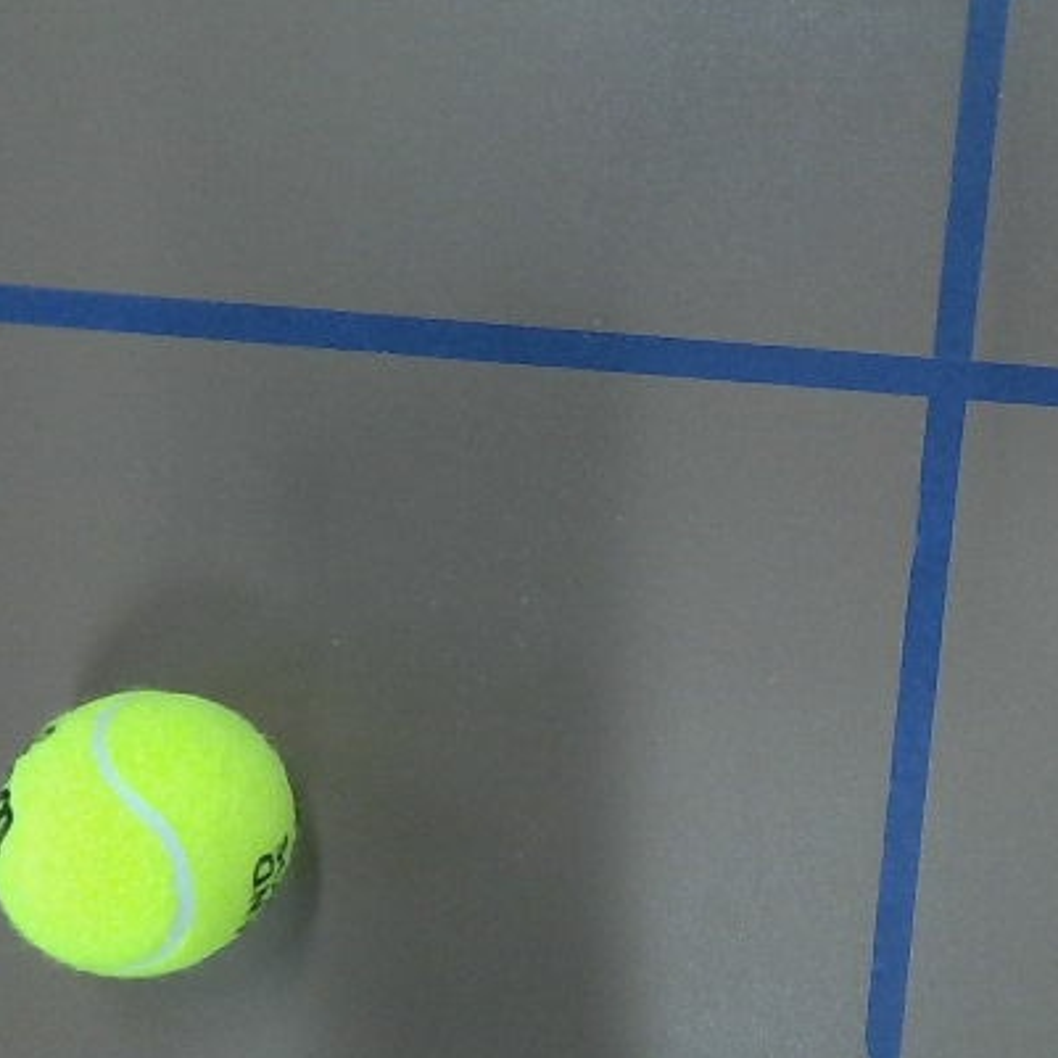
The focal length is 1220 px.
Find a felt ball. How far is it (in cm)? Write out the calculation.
Position in the image: (141, 829)
Opposite edges: (41, 734), (241, 933)
Size in the image = sqrt((241 - 41)^2 + (933 - 734)^2) = 282 px
Real size ≈ 6.5 cm
Depth = focal length * real size / size in the image = 1220 * 6.5 / 282 = 28.1 cm
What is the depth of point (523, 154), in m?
0.32
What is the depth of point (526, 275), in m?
0.32
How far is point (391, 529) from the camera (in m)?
0.33
